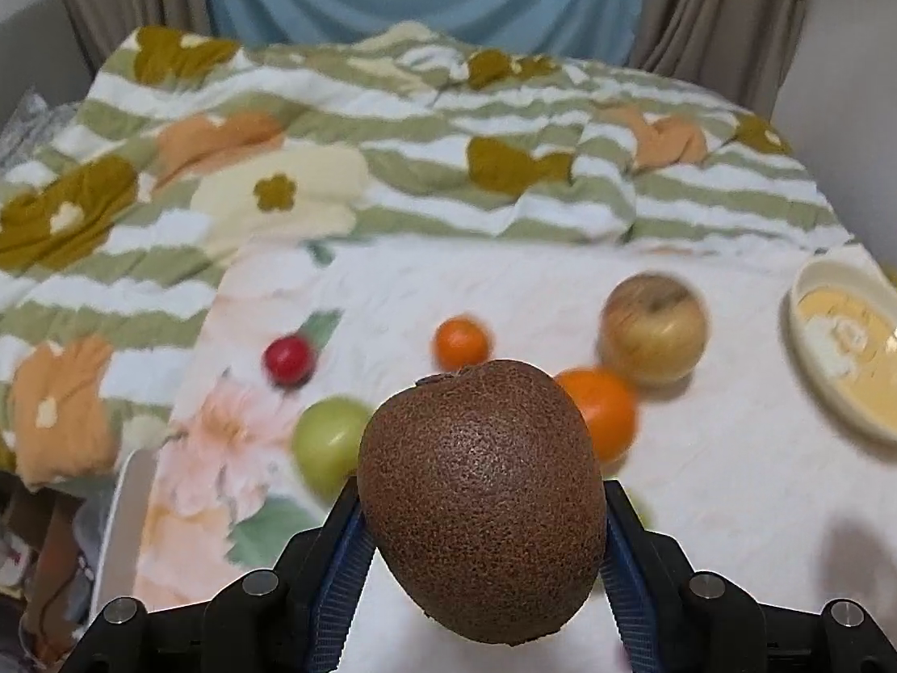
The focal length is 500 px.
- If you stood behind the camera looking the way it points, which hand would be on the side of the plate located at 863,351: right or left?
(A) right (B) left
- A
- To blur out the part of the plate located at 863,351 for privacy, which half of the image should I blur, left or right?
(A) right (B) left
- A
